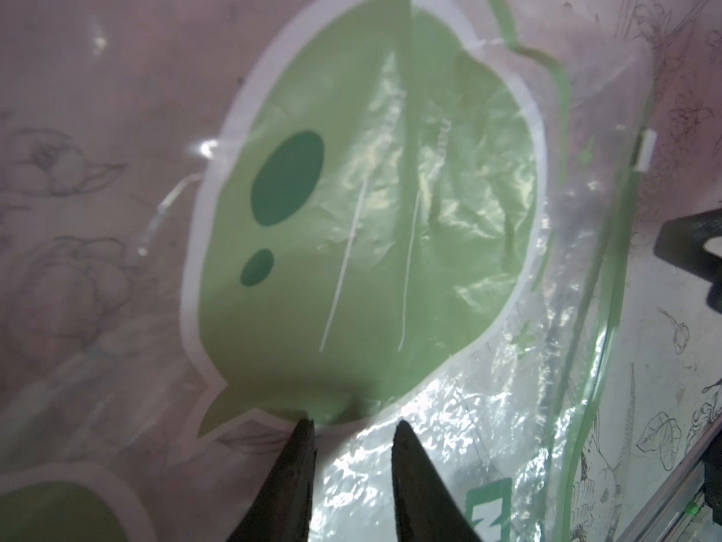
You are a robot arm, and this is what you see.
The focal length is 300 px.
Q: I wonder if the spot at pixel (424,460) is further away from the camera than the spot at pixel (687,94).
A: no
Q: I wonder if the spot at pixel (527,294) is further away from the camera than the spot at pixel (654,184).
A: no
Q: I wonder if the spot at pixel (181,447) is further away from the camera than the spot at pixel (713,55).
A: no
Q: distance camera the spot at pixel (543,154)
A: From the viewpoint of this photo, the spot at pixel (543,154) is 11.6 cm away.
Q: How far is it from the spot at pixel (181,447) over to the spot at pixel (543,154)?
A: Measured point to point, the spot at pixel (181,447) and the spot at pixel (543,154) are 15.1 cm apart.
